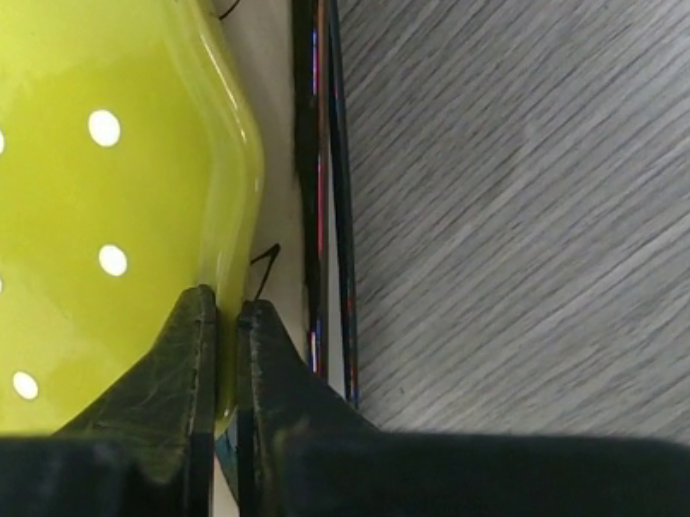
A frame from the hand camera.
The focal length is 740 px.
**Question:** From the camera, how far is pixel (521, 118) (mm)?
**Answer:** 162 millimetres

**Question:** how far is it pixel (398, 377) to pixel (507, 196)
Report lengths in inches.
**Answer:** 2.2 inches

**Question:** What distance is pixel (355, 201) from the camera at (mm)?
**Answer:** 178 millimetres

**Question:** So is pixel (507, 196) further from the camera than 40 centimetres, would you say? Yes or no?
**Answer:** no

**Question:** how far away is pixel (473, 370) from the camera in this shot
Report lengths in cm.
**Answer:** 18.6 centimetres

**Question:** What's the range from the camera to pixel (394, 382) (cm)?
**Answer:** 19.3 centimetres

